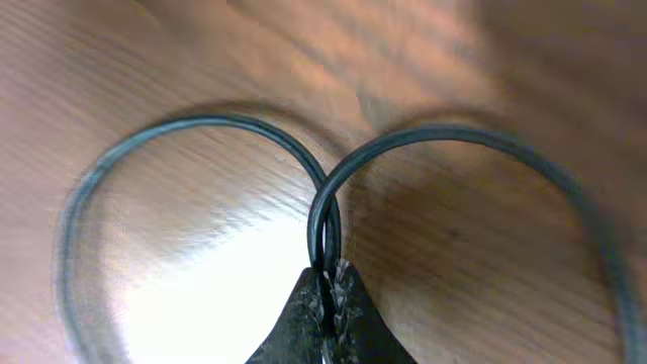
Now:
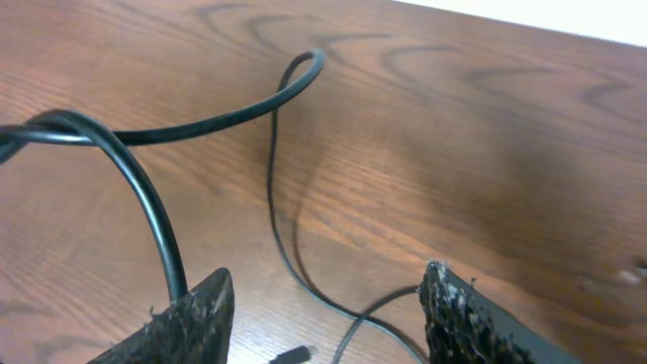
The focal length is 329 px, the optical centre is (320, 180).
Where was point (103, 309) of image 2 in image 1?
out of view
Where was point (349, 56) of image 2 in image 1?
out of view
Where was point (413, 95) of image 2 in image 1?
out of view
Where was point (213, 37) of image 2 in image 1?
out of view
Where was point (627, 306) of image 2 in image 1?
out of view
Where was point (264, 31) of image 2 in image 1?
out of view
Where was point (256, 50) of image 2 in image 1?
out of view
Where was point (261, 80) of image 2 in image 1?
out of view
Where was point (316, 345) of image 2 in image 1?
out of view
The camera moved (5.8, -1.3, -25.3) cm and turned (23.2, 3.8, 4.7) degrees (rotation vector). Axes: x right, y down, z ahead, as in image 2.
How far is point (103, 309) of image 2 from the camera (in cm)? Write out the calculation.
Match in image 1: out of view, so can't triangulate
Depth by eye ≈ 34.7 cm
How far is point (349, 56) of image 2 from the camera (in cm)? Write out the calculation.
Match in image 1: out of view, so can't triangulate
Depth by eye ≈ 43.3 cm
